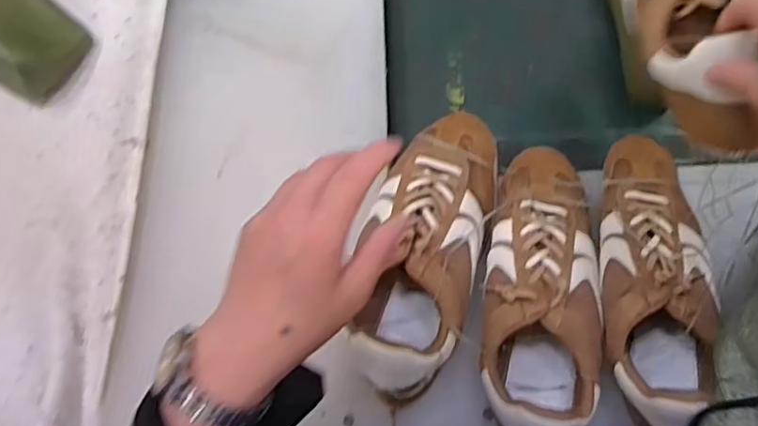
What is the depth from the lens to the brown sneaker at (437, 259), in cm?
53.7
